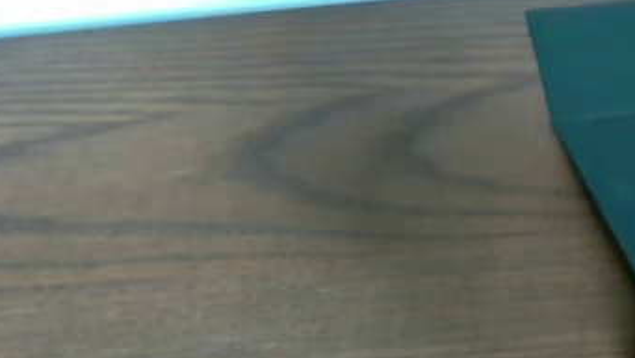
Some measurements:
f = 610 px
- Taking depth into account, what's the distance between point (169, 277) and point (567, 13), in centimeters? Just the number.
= 28.7
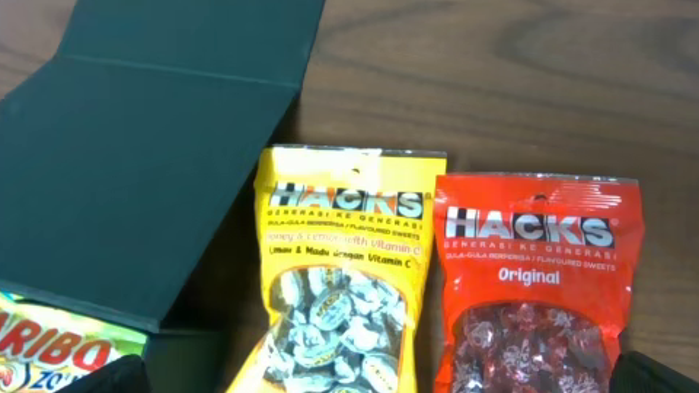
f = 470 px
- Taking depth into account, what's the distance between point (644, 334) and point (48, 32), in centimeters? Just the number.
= 46.6
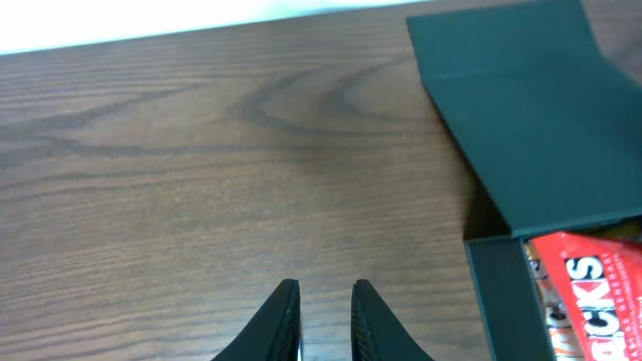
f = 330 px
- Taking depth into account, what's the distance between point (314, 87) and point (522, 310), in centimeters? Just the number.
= 26.3
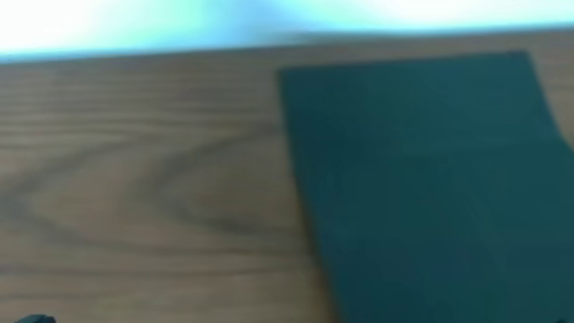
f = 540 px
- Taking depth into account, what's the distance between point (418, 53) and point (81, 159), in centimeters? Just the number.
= 25.1
